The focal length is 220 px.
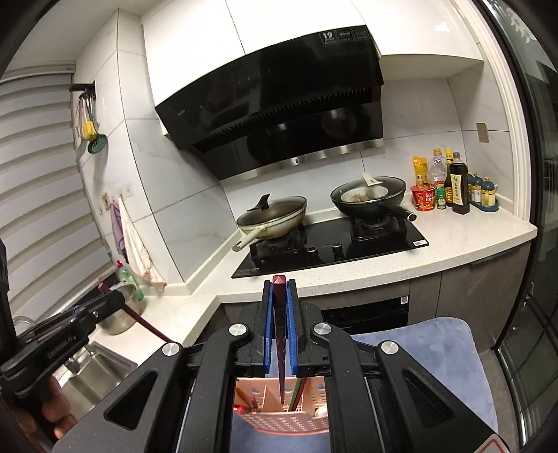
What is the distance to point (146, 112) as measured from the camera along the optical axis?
2.233 feet

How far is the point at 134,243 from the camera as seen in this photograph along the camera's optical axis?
722 millimetres

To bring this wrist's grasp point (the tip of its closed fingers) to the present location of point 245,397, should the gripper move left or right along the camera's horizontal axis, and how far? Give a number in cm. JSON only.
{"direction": "left", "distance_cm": 6.6}

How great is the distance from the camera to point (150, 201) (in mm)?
699

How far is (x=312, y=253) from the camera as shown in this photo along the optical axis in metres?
0.78

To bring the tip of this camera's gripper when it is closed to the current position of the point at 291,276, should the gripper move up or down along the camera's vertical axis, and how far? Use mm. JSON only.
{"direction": "down", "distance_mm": 107}

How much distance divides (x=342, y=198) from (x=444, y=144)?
0.71 metres

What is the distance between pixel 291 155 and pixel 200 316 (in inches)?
31.80

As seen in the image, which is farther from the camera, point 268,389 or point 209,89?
point 209,89

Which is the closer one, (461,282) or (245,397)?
(245,397)

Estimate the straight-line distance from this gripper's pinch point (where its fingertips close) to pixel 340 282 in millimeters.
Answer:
538

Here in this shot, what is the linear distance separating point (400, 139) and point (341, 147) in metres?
0.34

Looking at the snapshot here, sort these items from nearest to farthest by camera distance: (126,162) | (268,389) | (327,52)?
1. (268,389)
2. (327,52)
3. (126,162)

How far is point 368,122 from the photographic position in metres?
0.81

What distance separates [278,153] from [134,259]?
81.2cm

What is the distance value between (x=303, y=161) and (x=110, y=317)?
43.82 inches

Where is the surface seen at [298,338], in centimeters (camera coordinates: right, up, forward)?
(0.6, -3.8, 7.3)

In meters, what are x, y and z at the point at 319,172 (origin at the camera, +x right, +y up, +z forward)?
(0.202, 0.321, 1.082)

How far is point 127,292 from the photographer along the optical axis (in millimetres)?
752

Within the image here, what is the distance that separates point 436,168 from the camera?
2.792 ft

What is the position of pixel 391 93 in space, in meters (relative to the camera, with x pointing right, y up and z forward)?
(0.562, 0.718, 0.819)

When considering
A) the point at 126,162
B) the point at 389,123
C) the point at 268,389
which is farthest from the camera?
the point at 389,123

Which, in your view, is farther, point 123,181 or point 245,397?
point 123,181

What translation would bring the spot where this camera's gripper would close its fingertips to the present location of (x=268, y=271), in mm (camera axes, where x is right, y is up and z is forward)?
(-45, -103, 669)

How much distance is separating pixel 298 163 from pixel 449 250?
781 mm

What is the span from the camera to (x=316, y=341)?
0.07 m

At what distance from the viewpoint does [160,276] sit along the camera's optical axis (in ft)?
2.65
